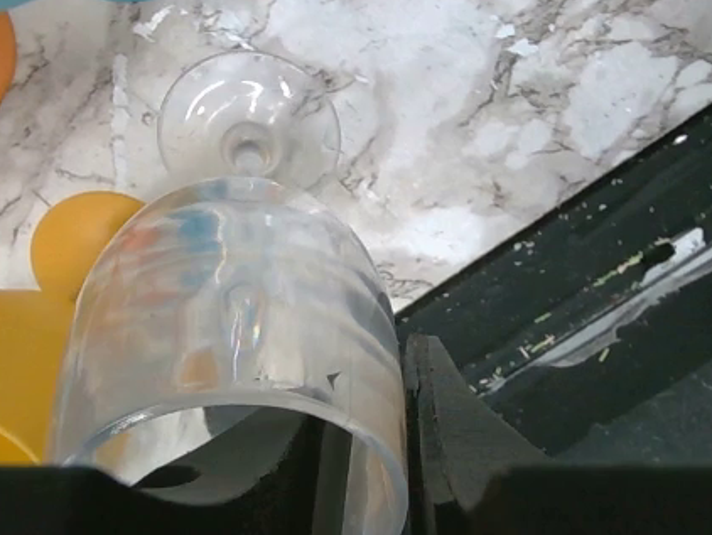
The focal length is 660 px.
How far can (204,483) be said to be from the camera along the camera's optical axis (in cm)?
7.1

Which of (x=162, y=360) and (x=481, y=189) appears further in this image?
(x=481, y=189)

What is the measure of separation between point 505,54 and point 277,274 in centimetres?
21.1

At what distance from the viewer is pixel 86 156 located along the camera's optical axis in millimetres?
312

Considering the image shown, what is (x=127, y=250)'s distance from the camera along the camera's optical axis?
0.133 meters

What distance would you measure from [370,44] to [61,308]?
0.538 feet

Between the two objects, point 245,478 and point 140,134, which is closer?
point 245,478

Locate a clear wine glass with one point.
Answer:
(230, 309)

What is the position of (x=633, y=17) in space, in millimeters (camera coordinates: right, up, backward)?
(123, 111, -282)

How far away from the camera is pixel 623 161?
308 millimetres

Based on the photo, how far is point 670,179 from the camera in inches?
12.25

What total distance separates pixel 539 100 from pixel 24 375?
23.2 centimetres

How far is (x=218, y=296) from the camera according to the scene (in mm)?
114

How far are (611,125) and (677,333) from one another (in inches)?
4.77

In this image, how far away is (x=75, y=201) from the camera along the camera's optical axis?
320 millimetres

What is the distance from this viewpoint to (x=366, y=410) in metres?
0.109

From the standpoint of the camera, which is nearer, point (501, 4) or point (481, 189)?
point (501, 4)

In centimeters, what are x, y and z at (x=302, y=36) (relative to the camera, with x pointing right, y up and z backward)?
(-2.3, 10.0, -28.9)
